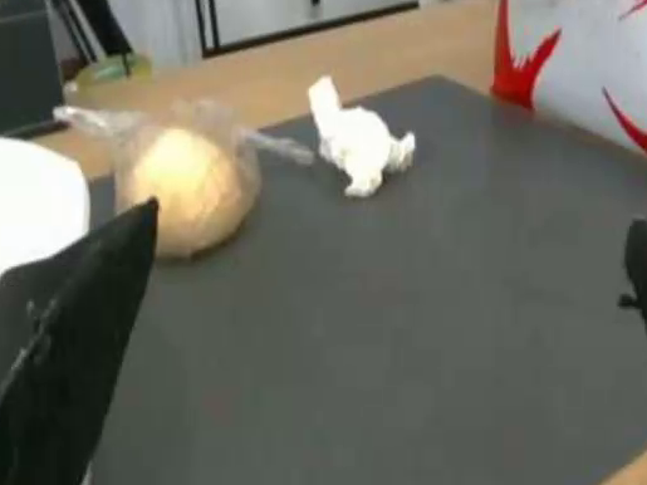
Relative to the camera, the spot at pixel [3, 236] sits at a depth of 282 mm.
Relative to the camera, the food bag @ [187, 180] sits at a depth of 378 mm.
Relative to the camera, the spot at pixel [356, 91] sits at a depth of 632 mm.
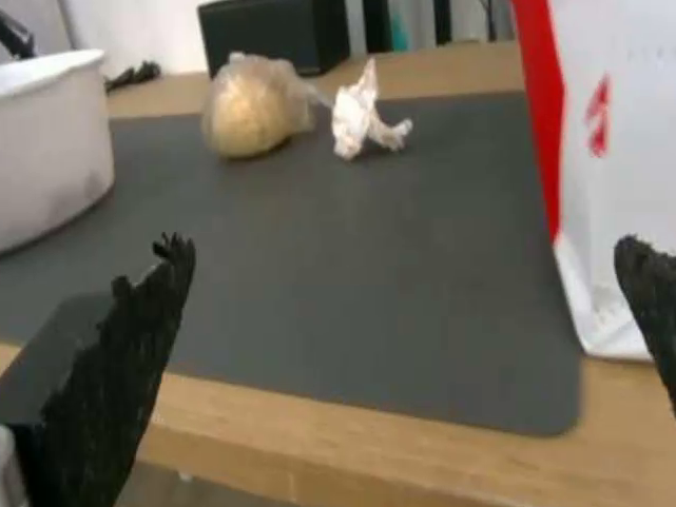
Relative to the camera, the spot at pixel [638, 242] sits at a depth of 115 mm.
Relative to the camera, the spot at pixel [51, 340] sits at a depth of 86 mm.
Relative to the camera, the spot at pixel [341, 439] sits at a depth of 215 mm.
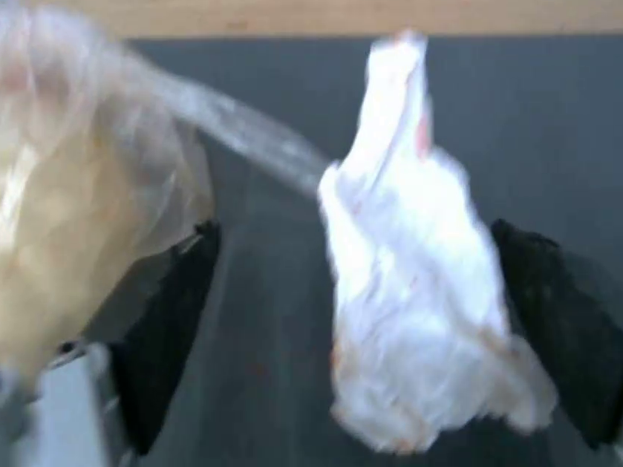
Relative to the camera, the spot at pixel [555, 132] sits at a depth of 148 mm.
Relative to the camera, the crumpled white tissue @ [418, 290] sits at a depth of 78 mm.
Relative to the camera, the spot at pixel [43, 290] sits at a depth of 94 mm.
